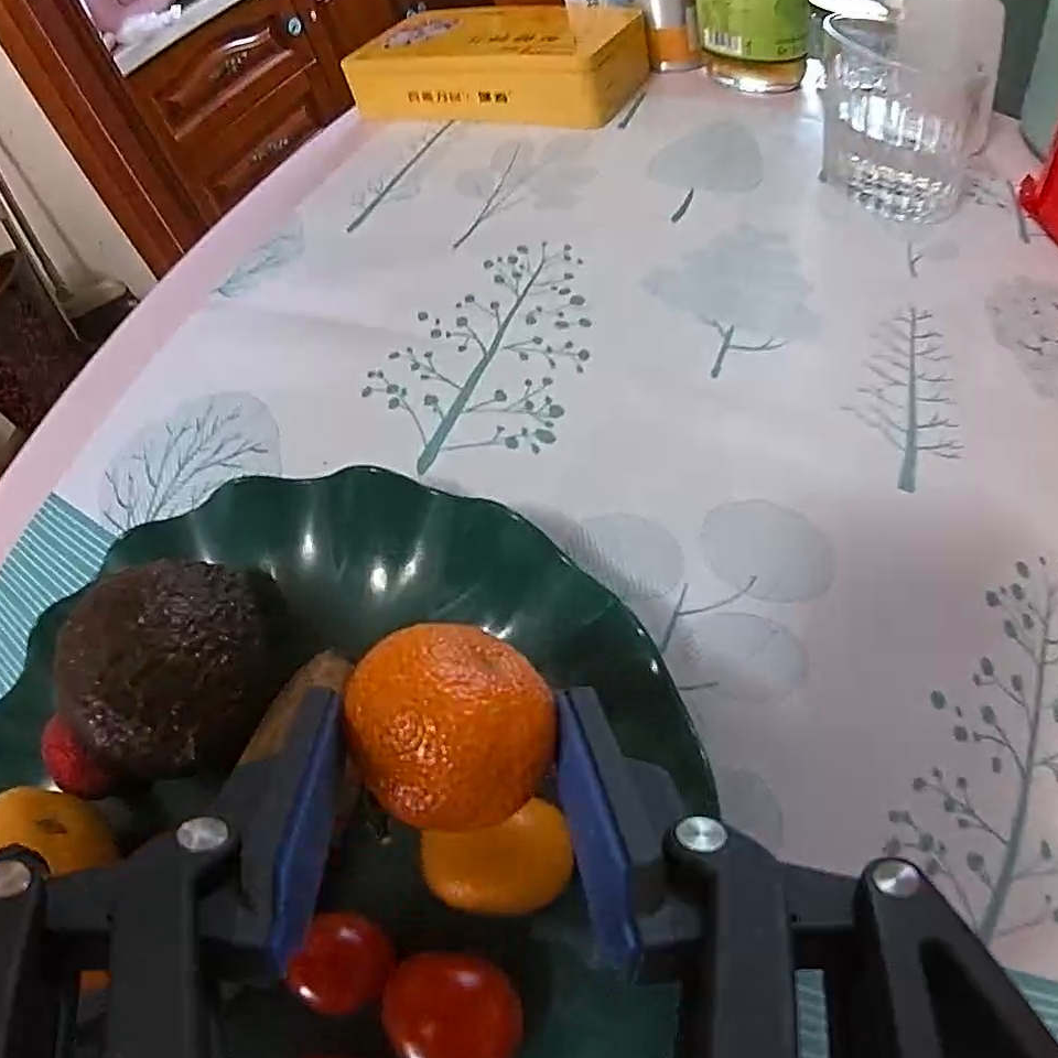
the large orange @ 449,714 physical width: 36mm
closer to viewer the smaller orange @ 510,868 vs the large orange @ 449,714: The large orange
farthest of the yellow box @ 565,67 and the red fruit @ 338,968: The yellow box
